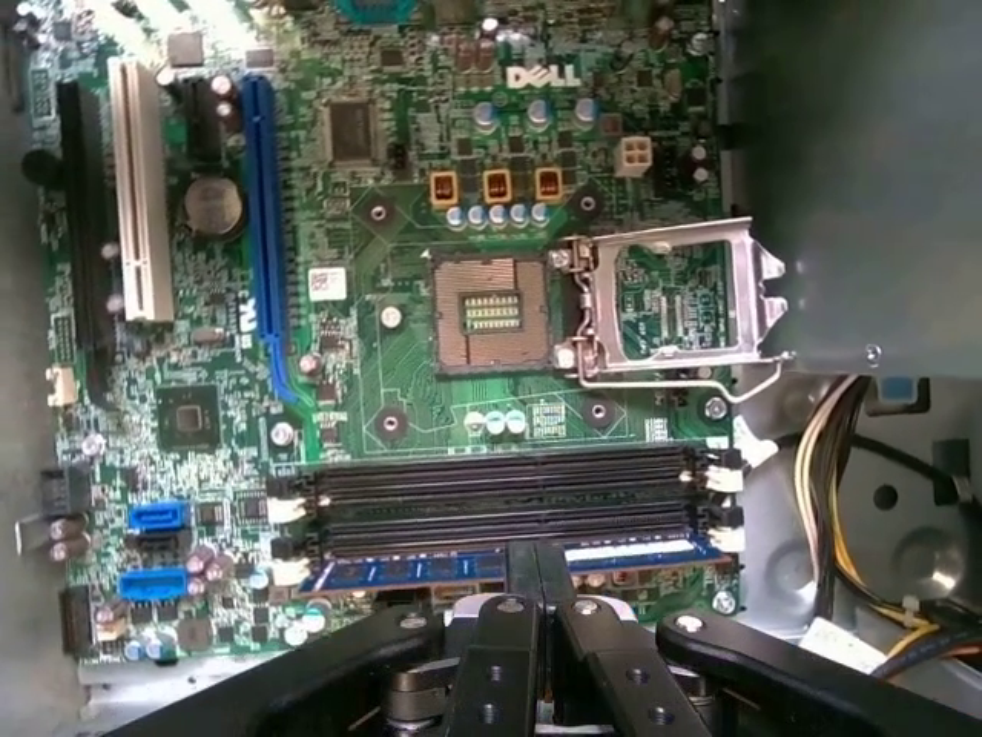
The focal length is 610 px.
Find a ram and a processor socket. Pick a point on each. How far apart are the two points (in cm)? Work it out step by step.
Ram: pixel (461, 568), depth ≈ 19.9 cm
Processor socket: pixel (488, 317), depth ≈ 21.8 cm
Offset in the image plane ≈ 8.5 cm
Depth offset = 21.8 − 19.9 = 1.9 cm
Distance = √(offset in the image plane² + depth offset²) = √(8.5² + 1.9²) = 8.7 cm
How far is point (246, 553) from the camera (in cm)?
21.8
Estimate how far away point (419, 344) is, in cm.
21.8
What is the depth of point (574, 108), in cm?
21.5
